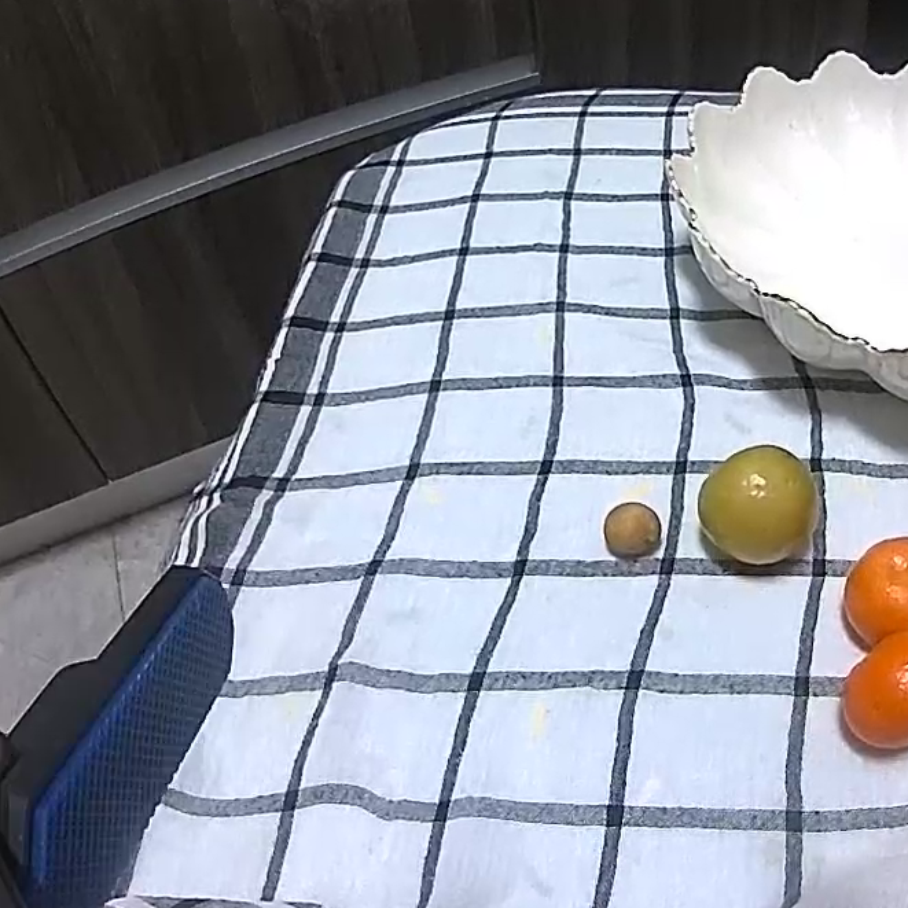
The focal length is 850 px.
If you kept only the pixel columns with index above width / 2, would the yellow-green round fruit at <754, 503> still be visible?
Answer: Yes
If this photo were placed immediately to the left of another photo, would the yellow-green round fruit at <754, 503> be closer to the join than to this photo's outer edge?
Answer: Yes
